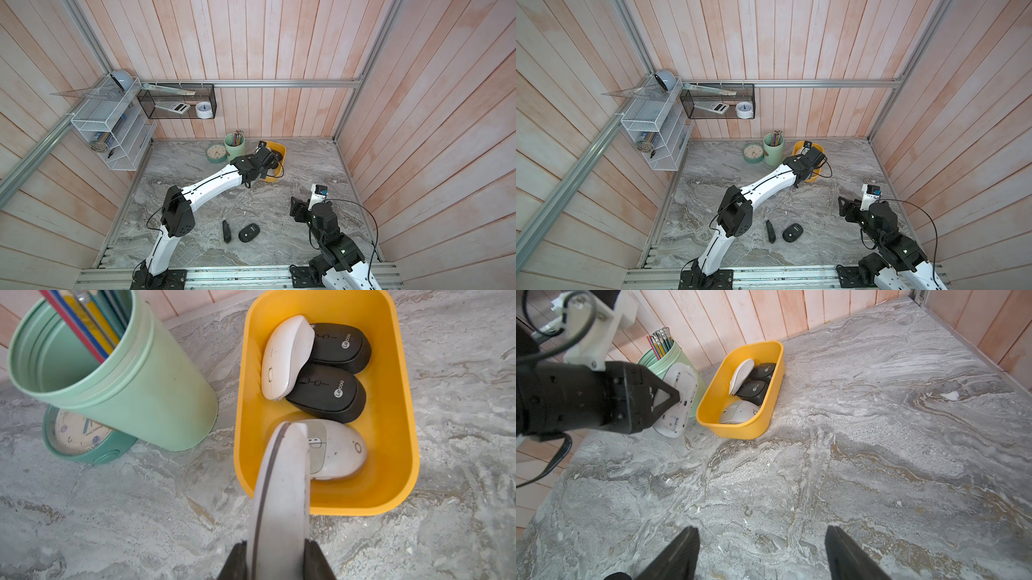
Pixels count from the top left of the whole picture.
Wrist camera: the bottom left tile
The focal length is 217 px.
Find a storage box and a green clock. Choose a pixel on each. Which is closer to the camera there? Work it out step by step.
Storage box: pixel (397, 416), depth ≈ 20.1 cm
Green clock: pixel (78, 433), depth ≈ 27.1 cm
Compare the depths: 20.1 < 27.1
Closer: storage box
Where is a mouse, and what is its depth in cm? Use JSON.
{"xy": [341, 450], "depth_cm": 21.5}
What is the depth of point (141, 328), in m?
0.162
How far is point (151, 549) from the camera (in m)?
0.252
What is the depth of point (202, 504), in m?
0.258
